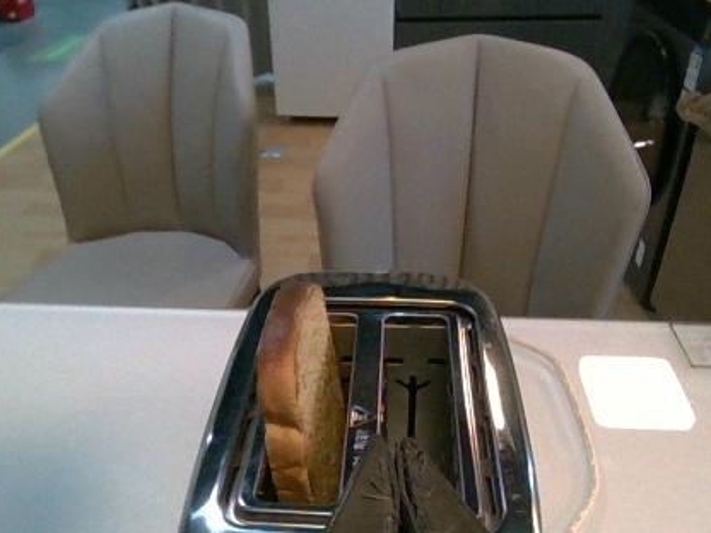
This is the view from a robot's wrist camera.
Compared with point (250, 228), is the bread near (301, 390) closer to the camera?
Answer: Yes
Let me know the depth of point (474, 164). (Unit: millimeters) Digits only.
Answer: 1094
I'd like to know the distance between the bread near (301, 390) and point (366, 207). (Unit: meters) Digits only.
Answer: 0.770
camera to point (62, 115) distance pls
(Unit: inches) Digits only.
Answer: 54.4
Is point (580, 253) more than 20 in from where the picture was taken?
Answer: Yes
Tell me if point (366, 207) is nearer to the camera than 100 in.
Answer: Yes
